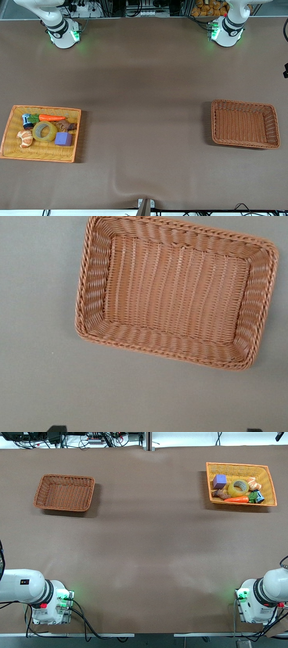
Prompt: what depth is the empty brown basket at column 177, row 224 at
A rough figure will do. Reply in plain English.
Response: The depth of the empty brown basket at column 177, row 224 is 530 millimeters.

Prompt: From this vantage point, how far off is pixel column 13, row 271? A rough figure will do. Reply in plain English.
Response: Pixel column 13, row 271 lies at roughly 645 millimeters from the camera.

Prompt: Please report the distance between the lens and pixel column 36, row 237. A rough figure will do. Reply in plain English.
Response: The image puts pixel column 36, row 237 at a depth of 628 millimeters.

